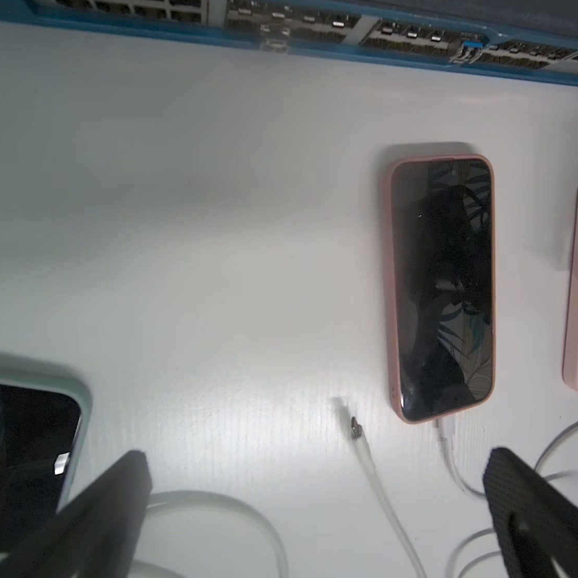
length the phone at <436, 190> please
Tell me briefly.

The estimated length of the phone at <436, 190> is 0.146m.

